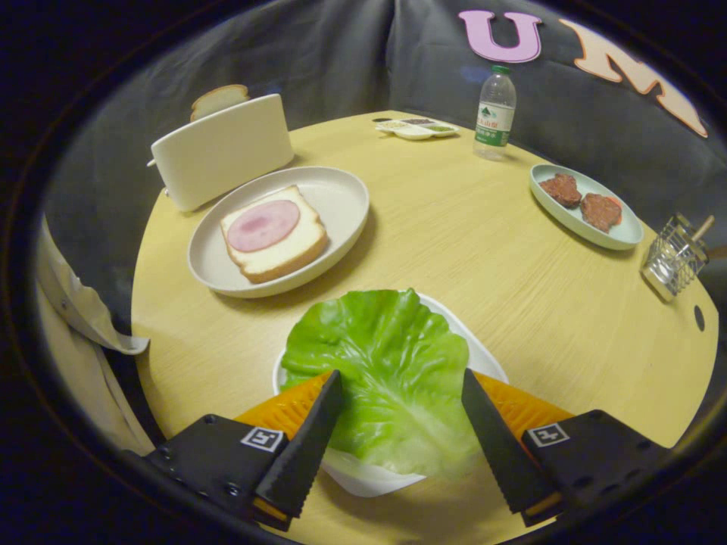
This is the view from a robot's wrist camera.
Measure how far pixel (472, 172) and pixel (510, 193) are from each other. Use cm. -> 7.4 centimetres
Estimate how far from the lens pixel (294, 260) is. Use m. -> 0.209 metres
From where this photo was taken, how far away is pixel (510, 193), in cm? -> 28.6 centimetres
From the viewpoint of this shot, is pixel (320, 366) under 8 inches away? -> yep
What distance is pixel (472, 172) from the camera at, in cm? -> 32.6 centimetres
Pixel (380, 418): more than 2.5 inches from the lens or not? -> yep
